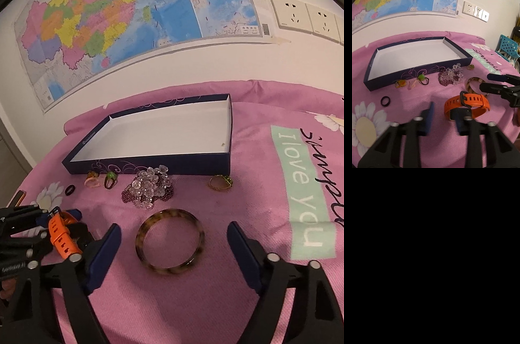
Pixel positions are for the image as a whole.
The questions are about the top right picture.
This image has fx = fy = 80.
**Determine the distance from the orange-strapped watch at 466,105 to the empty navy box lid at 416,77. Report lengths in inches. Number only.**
5.2

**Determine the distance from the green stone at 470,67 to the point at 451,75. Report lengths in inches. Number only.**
3.6

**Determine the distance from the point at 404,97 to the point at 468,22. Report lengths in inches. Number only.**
21.2

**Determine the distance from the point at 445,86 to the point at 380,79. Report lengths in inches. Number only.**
5.6

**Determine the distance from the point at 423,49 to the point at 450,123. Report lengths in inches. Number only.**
10.1

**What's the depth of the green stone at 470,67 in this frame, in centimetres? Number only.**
22.4

